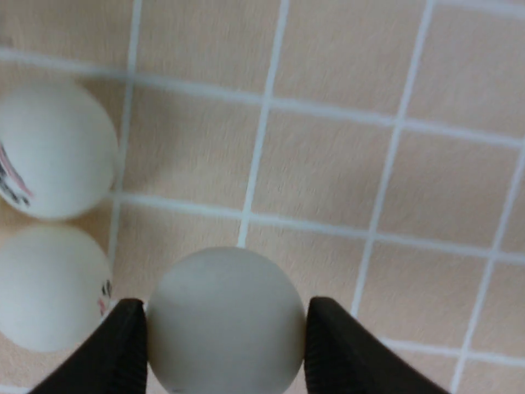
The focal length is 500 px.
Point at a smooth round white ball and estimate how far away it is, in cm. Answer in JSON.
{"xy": [225, 313], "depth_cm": 10.5}
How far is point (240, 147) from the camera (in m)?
0.178
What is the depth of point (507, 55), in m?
0.173
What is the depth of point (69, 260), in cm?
15.4
